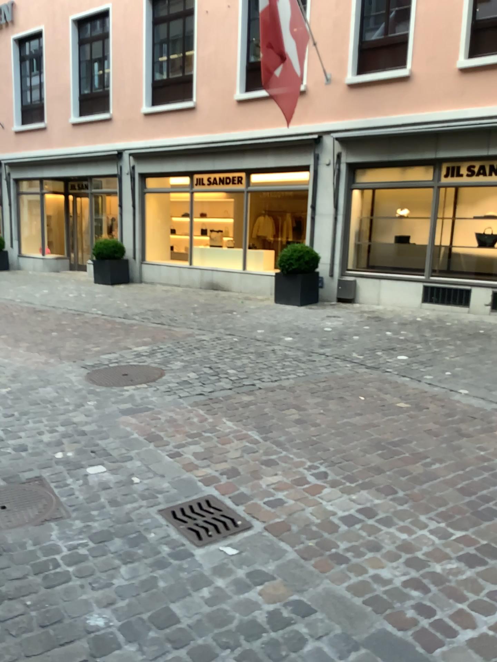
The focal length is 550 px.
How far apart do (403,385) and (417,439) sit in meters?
1.34

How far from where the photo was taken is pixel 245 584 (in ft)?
6.90

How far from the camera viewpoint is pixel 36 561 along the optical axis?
222cm

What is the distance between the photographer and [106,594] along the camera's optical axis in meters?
2.02

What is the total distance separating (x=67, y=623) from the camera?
1867 mm

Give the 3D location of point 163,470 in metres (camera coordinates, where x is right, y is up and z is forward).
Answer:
(-0.48, -0.84, 3.13)

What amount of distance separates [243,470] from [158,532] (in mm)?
782

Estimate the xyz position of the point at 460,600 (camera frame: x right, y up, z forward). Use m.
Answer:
(0.79, -1.02, 2.03)

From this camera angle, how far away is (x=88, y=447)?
11.3 feet

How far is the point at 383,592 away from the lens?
2.06m

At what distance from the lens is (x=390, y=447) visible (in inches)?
136

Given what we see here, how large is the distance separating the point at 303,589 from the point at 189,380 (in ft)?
9.98

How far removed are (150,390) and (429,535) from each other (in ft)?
9.12

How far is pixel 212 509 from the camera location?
269 cm

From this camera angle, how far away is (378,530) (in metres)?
2.50

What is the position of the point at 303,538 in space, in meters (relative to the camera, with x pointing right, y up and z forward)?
(0.25, -0.95, 2.43)
